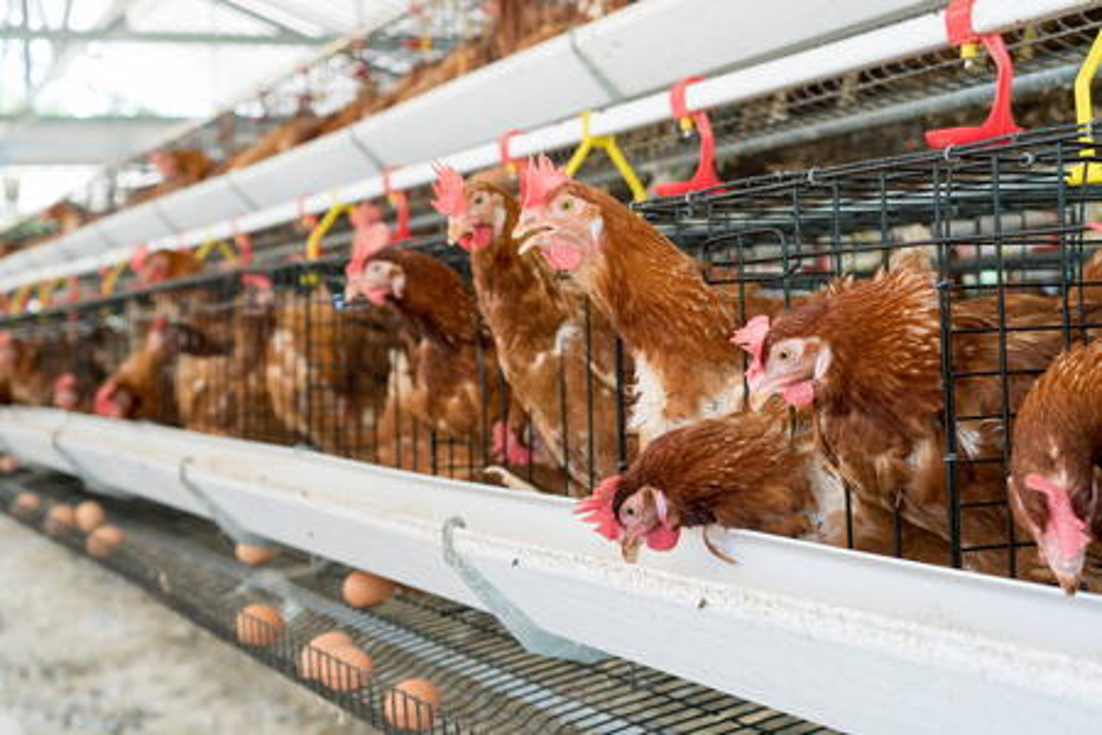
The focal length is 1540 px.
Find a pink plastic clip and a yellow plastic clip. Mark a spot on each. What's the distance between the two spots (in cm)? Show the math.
Pink plastic clip: pixel (706, 143), depth ≈ 114.1 cm
Yellow plastic clip: pixel (610, 153), depth ≈ 124.5 cm
Difference in the image plane ≈ 6.7 cm
Depth difference = 124.5 − 114.1 = 10.4 cm
Straight-line distance = √(difference in the image plane² + depth difference²) = √(6.7² + 10.4²) = 12.4 cm
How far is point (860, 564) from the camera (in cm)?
90.9
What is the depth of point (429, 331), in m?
1.433
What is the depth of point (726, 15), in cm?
124.5
